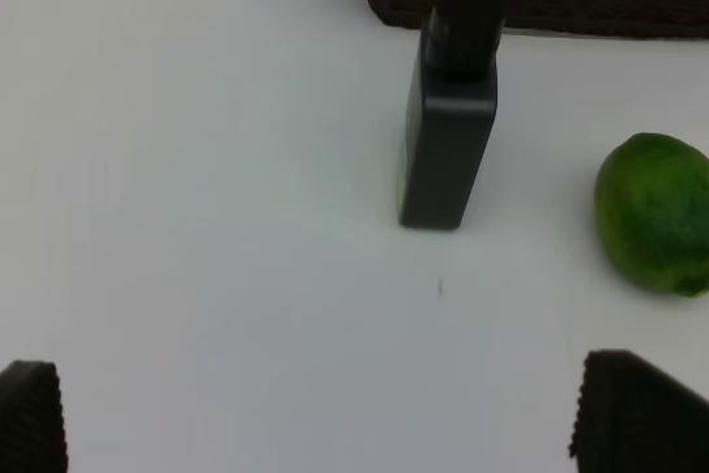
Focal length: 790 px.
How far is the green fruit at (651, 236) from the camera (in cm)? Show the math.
Real span: about 8.0 cm
Endpoints: (651, 133), (651, 292)
Apparent span = 292 - 133 = 159 px
Distance = focal length * real span / apparent span = 790 * 8.0 / 159 = 39.7 cm
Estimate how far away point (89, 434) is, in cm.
36.5
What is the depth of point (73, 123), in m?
0.470
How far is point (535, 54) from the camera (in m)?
0.514
